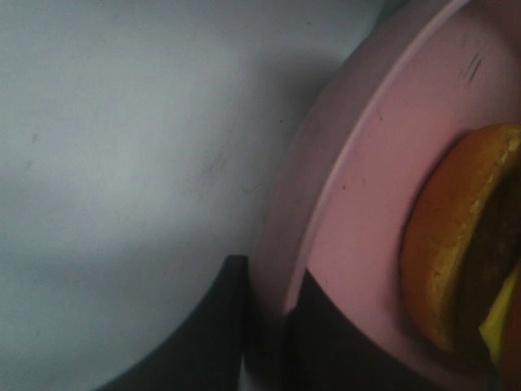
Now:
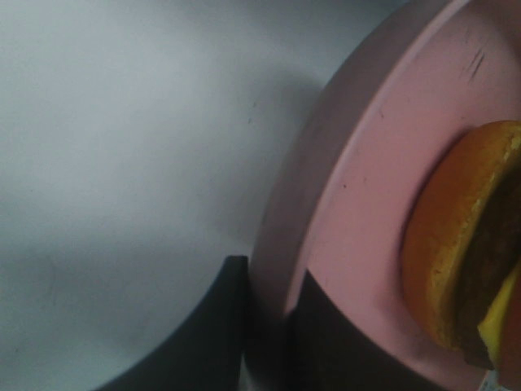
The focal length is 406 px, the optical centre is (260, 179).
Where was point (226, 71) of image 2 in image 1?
out of view
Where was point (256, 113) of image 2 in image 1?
[35, 161]
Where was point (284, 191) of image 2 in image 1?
moved
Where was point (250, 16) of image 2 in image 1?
out of view
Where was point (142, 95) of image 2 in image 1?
out of view
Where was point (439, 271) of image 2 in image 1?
moved
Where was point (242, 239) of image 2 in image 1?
[46, 353]
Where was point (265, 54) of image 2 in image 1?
[37, 64]
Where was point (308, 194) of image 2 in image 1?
moved
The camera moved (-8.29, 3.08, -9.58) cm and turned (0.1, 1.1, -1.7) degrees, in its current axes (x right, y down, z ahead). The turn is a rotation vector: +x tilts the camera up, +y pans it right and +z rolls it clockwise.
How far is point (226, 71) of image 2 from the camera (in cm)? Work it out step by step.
Match in image 1: out of view, so can't triangulate
Depth by eye ≈ 22.5 cm
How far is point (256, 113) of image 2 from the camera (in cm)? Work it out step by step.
Match in image 1: (35, 161)
Lens distortion: small
Without the rotation = (35, 161) rotated by (-0.1, -1.1, 1.7) degrees = (25, 155)
Shift in x = 25 - 256 = -231 px
Pixels from centre = 25 - 260 = -235 px
Depth = (focal length * move right - pixels from centre * move ahead) / shift = (406 * (-8.29) - (-235) * (-9.58)) / (-231) = (-3365.74 - 2251.3) / (-231) = -5617.04 / (-231) = 24.3 cm
